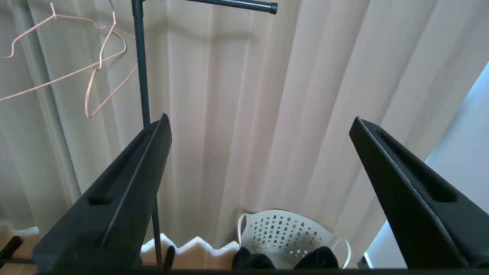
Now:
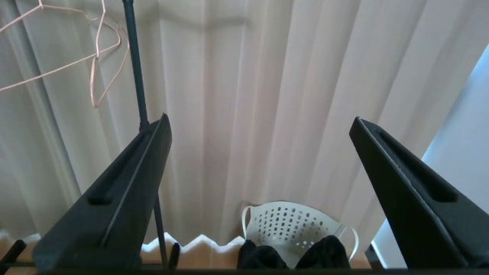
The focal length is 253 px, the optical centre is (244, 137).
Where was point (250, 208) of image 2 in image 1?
[246, 215]
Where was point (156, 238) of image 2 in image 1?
[152, 239]
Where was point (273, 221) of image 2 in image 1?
[268, 229]
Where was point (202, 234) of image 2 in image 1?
[197, 237]
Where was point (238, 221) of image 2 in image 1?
[234, 227]
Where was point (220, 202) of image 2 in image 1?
[217, 207]
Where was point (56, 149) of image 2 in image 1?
[59, 148]
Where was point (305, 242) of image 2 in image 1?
[298, 251]
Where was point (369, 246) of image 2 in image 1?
[362, 258]
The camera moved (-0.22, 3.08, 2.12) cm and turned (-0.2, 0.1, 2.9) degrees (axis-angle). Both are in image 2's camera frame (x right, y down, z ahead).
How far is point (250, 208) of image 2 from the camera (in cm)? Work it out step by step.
Same point in image 1: (246, 215)
Lens distortion: small
Without the rotation = (246, 215) rotated by (0.2, -0.1, -2.9) degrees = (249, 214)
Shift in y = 214 − 208 = 6 px, too small to triangulate
Depth ≈ 109.8 cm
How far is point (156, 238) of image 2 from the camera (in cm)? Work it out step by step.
Same point in image 1: (152, 239)
Lens distortion: small
Without the rotation = (152, 239) rotated by (0.2, -0.1, -2.9) degrees = (157, 243)
Shift in y = 243 − 238 = 5 px, too small to triangulate
Depth ≈ 130.7 cm
